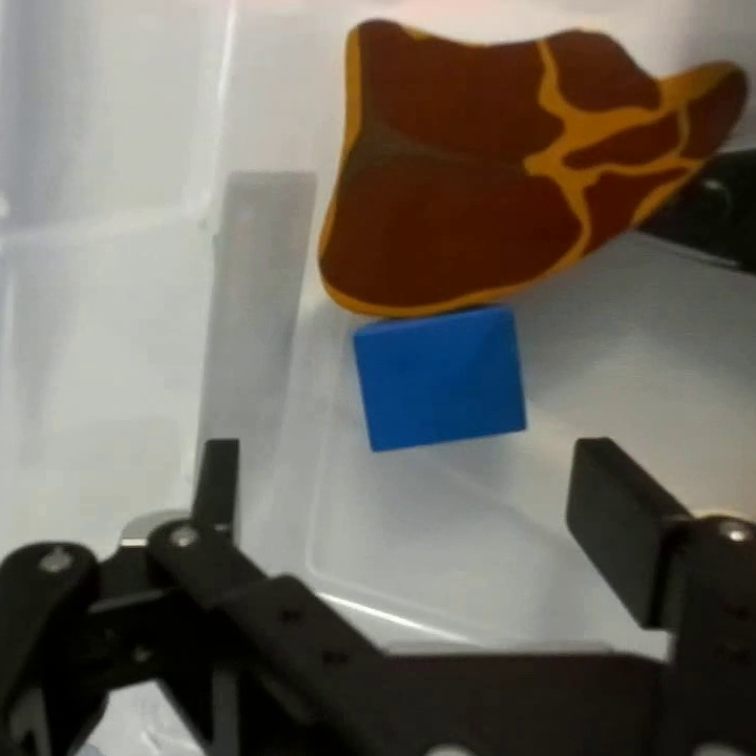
For a two-finger grasp, how wide is the blue block?
(A) 0.04 m
(B) 0.02 m
A
Say how far the blue block seen at (441,381) is from the brown toy steak seen at (454,185).
(A) 0.04 m
(B) 0.18 m
(C) 0.09 m
(D) 0.02 m
A
